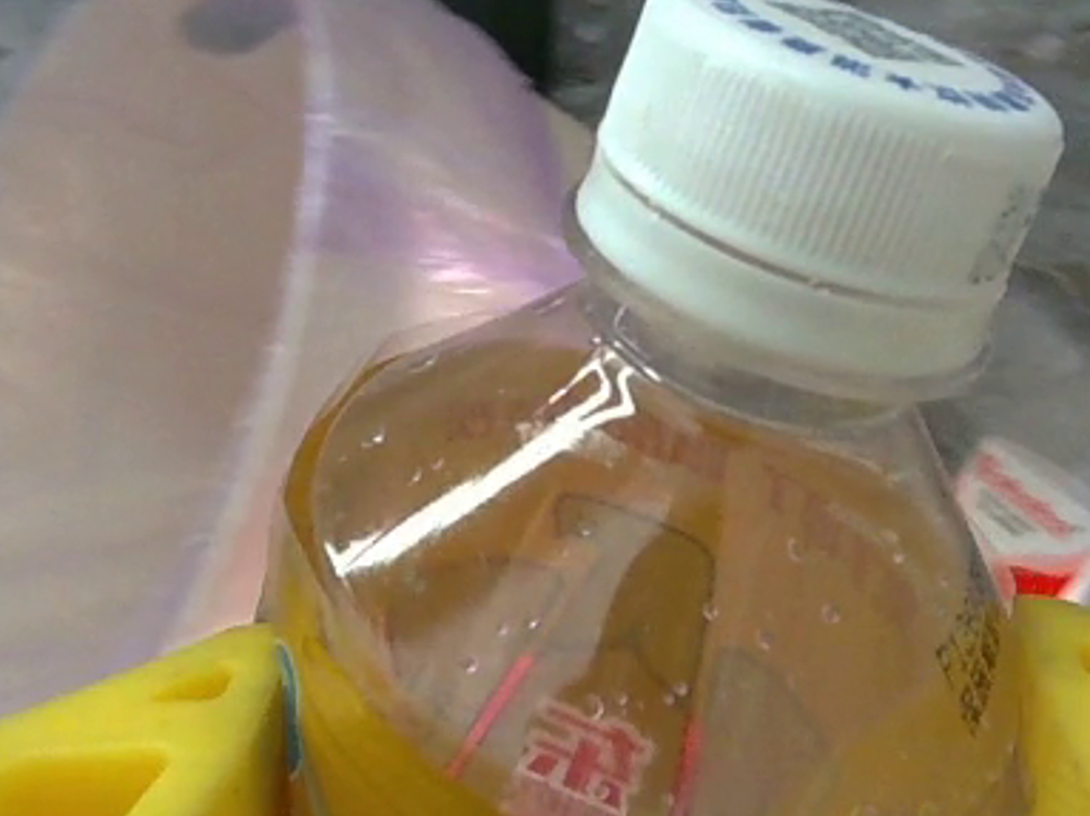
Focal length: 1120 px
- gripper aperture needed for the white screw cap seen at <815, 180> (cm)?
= 3.0
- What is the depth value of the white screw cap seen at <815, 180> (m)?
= 0.069
